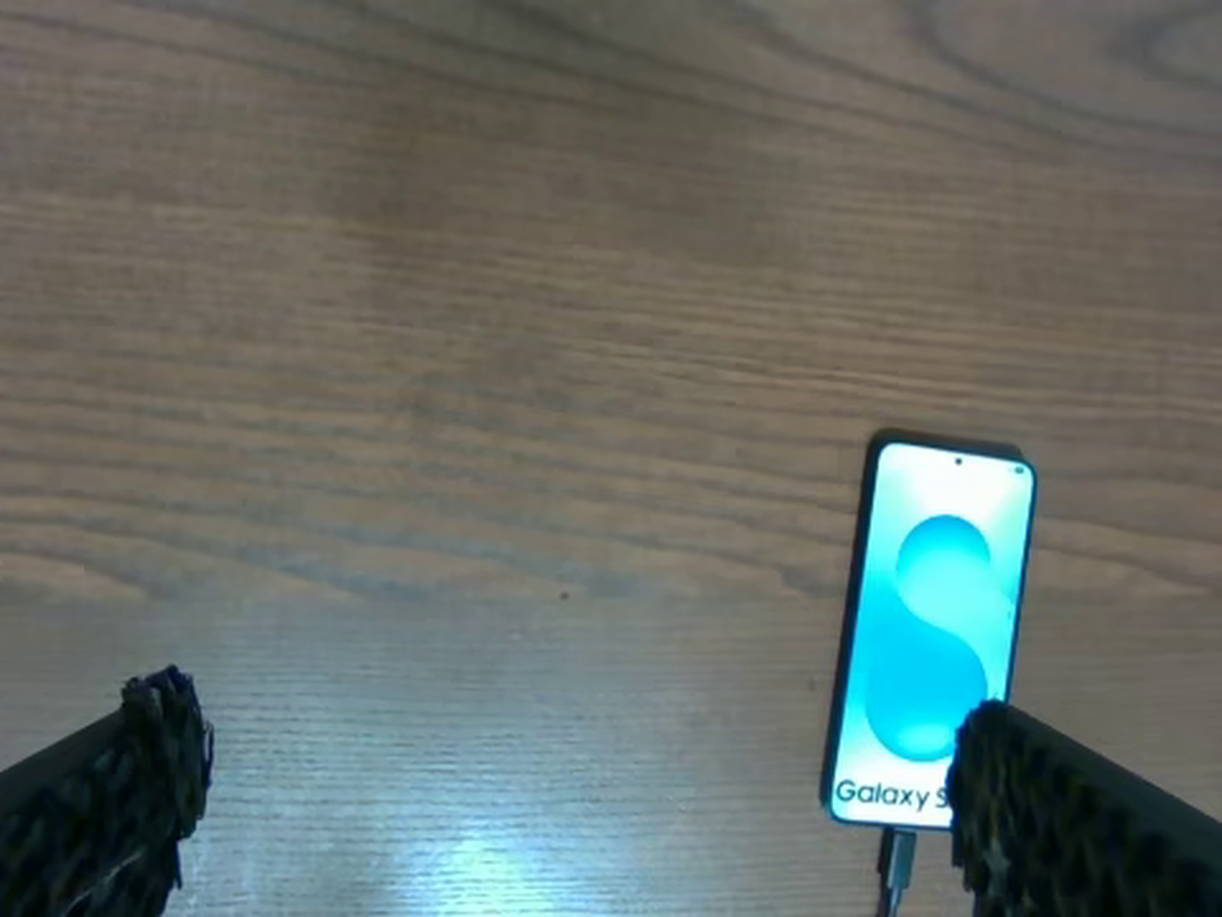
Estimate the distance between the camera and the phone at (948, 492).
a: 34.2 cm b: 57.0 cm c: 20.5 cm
a: 34.2 cm
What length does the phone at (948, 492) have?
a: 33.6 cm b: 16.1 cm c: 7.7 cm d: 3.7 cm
b: 16.1 cm
